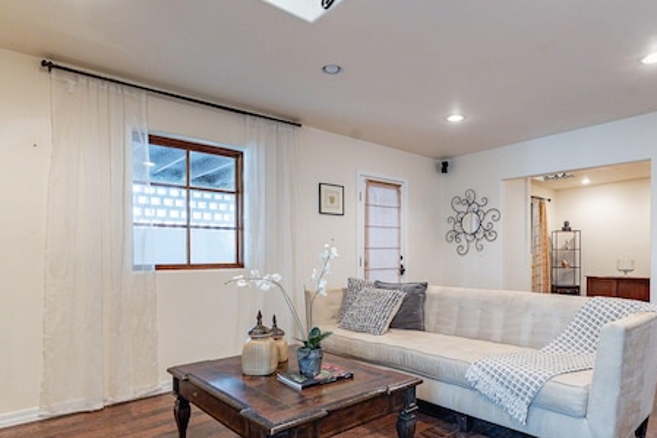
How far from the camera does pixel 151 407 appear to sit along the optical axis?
3.13 metres

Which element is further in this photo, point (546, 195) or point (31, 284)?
point (546, 195)

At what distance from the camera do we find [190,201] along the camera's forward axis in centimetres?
379

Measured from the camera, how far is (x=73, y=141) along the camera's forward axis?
3201mm

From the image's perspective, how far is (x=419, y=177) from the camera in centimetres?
552

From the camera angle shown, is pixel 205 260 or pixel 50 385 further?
pixel 205 260

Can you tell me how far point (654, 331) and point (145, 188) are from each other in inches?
139

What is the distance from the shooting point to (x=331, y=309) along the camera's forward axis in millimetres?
3783

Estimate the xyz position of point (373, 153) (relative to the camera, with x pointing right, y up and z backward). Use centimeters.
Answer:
(57, 77, -504)

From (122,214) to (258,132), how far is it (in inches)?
53.1

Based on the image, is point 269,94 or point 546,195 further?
point 546,195

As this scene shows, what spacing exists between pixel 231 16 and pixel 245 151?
1.62m

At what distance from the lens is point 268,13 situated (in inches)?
96.1

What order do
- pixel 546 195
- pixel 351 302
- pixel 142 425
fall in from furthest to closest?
pixel 546 195, pixel 351 302, pixel 142 425

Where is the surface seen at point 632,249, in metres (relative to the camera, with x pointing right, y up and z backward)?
(4.82, -0.48, -6.09)

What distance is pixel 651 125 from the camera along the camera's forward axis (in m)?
3.64

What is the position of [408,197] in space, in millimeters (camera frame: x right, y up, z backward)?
(1062, 275, -5376)

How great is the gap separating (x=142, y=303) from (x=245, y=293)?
0.83m

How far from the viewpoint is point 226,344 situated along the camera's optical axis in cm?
374

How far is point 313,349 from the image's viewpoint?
205cm

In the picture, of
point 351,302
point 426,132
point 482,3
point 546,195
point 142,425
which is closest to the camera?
point 482,3

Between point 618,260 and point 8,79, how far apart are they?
24.9 ft

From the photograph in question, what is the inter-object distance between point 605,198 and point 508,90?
456 centimetres
